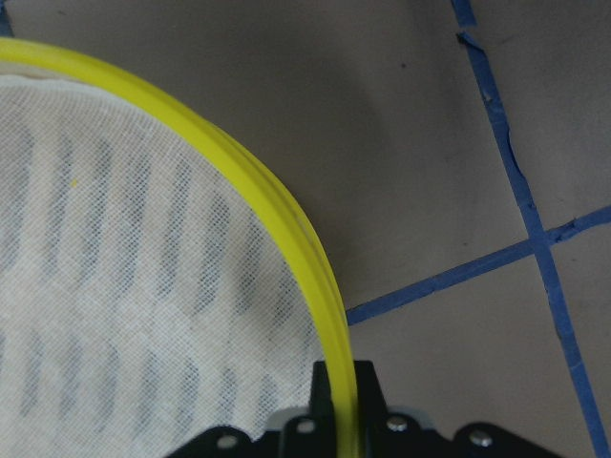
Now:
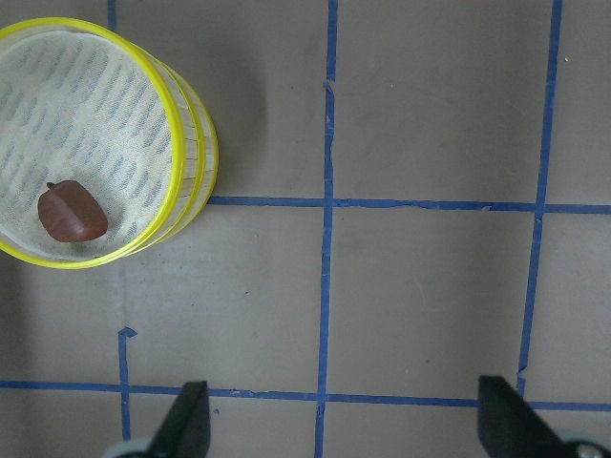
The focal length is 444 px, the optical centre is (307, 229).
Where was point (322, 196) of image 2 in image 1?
[524, 235]
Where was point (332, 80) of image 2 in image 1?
[471, 24]
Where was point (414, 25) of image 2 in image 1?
out of view
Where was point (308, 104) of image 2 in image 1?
[444, 83]
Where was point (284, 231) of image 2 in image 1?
[480, 324]
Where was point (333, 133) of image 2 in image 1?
[506, 117]
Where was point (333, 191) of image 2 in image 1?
[541, 219]
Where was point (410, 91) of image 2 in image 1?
out of view
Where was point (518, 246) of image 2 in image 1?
out of view
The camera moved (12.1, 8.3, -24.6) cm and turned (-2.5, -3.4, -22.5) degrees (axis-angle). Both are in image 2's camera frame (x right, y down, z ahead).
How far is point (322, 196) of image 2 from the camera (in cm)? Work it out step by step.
In image 1: (524, 235)
Lens distortion: small
With the camera's turn undone = (524, 235) rotated by (2.5, 3.4, 22.5) degrees = (540, 306)
Disparity in x = 540 - 322 = 218 px
Pixels from centre = 540 - 307 = 233 px
Depth = (focal length * move right - pixels from centre * move ahead) / disparity = (444 * 12.1 - 233 * (-24.6)) / 218 = (5372.4 - (-5731.8)) / 218 = 11104.2 / 218 = 50.9 cm
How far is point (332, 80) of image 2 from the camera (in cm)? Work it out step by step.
In image 1: (471, 24)
Lens distortion: small
With the camera's turn undone = (471, 24) rotated by (2.5, 3.4, 22.5) degrees = (578, 82)
Disparity in x = 578 - 332 = 246 px
Pixels from centre = 578 - 307 = 271 px
Depth = (focal length * move right - pixels from centre * move ahead) / disparity = (444 * 12.1 - 271 * (-24.6)) / 246 = (5372.4 - (-6666.6)) / 246 = 12039 / 246 = 48.9 cm
